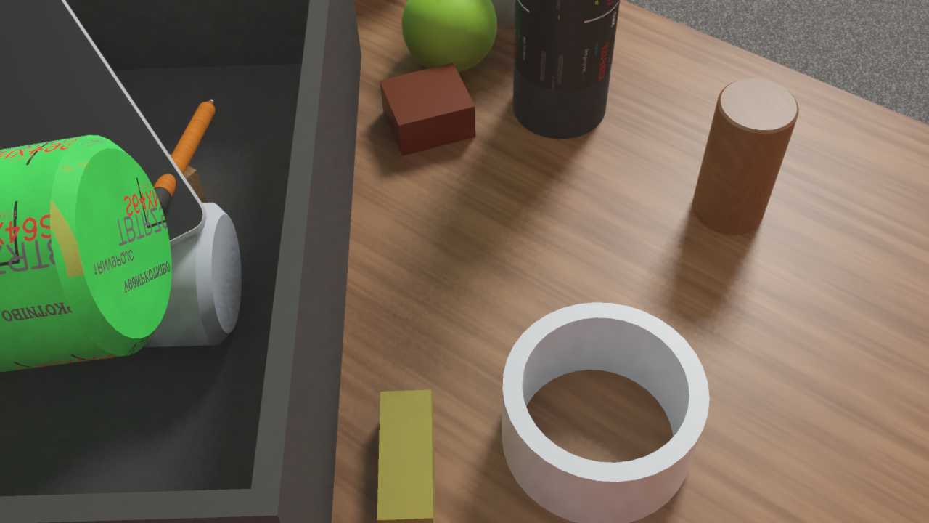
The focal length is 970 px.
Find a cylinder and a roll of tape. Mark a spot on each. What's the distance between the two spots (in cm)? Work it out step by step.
Cylinder: at (743, 155), depth: about 50.5 cm
Roll of tape: at (621, 354), depth: about 48.6 cm
Offset across the image: about 12.2 cm
Depth offset = 50.5 - 48.6 = 1.9 cm
Straight-line distance = sqrt(offset across the image^2 + depth offset^2) = sqrt(12.2^2 + 1.9^2) = 12.3 cm
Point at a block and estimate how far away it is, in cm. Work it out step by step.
Location: (406, 457)
Edges: (379, 456), (433, 456)
Apparent size = 433 - 379 = 54 px
True size: about 2.5 cm
Depth = focal length * true size / apparent size = 970 * 2.5 / 54 = 44.9 cm
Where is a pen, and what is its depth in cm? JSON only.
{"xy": [185, 150], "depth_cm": 48.8}
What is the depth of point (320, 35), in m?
0.49
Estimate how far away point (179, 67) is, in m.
0.65
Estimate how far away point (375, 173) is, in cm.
59.2
